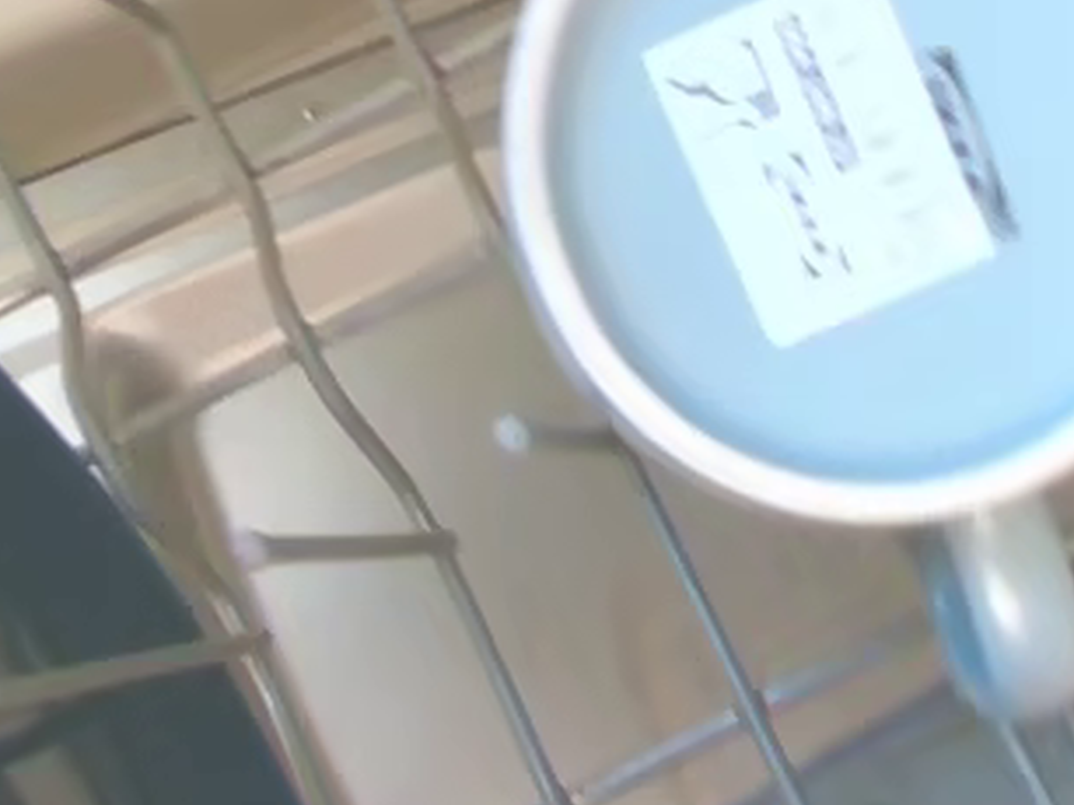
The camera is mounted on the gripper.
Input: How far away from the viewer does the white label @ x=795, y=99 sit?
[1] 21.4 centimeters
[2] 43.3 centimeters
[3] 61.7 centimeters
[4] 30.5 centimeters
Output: 1
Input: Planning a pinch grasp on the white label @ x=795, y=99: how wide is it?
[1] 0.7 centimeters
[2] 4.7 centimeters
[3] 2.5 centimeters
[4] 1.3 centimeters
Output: 3
